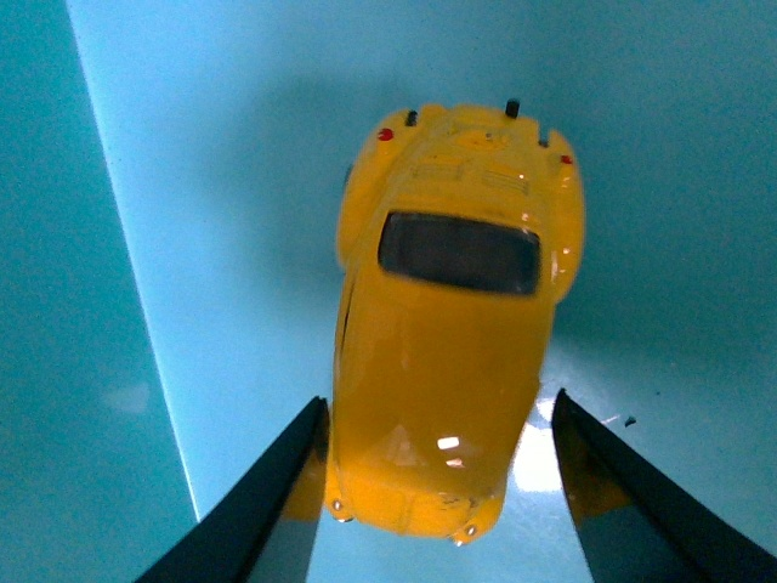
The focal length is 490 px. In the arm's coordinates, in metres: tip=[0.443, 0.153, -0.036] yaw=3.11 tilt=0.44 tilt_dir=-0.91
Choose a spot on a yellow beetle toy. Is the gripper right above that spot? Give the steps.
Yellow beetle toy: pixel (449, 354)
Where the gripper would land: (430, 400)
Offset right in the image ≈ 0.005 m
Offset up in the image ≈ 0.016 m
Image right, in the arm's axes = (cos(yaw), sin(yaw)) = (cos(3.11), sin(3.11)) = (-1.000, 0.032)
Image up, in the arm's axes = (-sin(yaw), cos(yaw)) = (-0.032, -1.000)
Move = offset right × image right + offset up × image up = 0.005 × (-1.000, 0.032) + 0.016 × (-0.032, -1.000) = (-0.006, -0.016) m
Goal = tip + move = (0.443, 0.153) + (-0.006, -0.016) = (0.437, 0.137) m
Length of the move = √((-0.006)² + (-0.016)²) = 0.017 m
Lined up (within 0.02 m)? 0.017 < 0.02, so yes
